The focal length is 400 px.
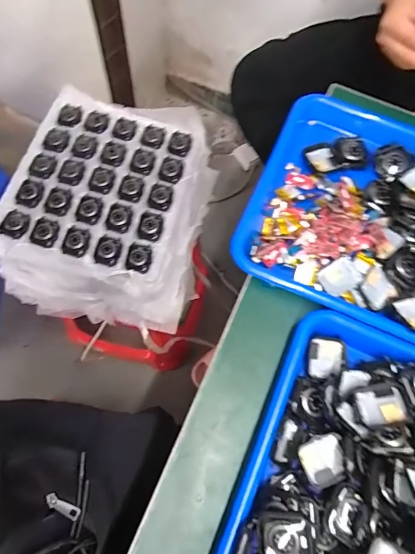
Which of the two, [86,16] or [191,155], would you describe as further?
[86,16]

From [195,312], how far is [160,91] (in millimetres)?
746

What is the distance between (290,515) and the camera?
12.62 inches

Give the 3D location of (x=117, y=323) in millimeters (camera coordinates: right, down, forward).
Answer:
(-158, 82, 701)

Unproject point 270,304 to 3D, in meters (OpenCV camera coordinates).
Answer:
(0.065, 0.028, 0.411)

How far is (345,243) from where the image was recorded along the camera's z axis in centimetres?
43.4

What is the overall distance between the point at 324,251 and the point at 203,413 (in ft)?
0.669

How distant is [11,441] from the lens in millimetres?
476

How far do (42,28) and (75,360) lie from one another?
891 mm

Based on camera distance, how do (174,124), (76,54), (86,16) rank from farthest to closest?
(76,54) → (86,16) → (174,124)

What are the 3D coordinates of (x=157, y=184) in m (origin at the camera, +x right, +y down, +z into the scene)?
(-0.079, -0.147, 0.635)

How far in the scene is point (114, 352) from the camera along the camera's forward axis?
3.195 feet

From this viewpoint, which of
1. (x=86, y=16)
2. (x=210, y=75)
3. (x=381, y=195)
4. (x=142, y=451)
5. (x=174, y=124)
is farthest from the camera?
(x=210, y=75)

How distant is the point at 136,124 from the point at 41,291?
1.050 ft

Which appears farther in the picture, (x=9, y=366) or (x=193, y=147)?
(x=9, y=366)

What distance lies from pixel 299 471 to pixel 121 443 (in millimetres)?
271

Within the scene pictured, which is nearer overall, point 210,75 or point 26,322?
point 26,322

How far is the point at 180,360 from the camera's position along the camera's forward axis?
41.66 inches

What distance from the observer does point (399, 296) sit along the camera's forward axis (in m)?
0.412

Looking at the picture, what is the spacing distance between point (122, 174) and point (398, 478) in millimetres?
531

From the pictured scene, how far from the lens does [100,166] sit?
637 mm

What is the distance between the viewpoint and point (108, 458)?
51.7cm

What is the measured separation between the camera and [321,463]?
1.171ft
